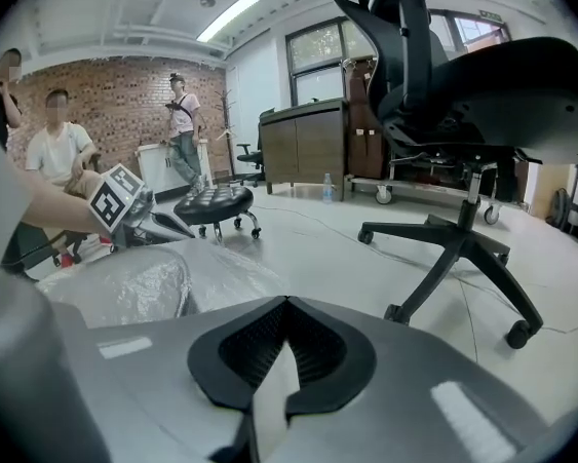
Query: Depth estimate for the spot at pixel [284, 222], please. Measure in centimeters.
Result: About 87.6 centimeters.
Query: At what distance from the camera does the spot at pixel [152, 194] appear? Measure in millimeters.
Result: About 232 millimeters.
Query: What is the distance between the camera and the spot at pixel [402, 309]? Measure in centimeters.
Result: About 24.5 centimeters.
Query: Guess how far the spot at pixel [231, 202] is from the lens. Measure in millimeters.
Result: About 517 millimeters.
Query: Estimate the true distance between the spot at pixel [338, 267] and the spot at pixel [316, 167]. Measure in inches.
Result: About 35.3 inches.
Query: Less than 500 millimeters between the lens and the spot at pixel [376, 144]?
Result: No.
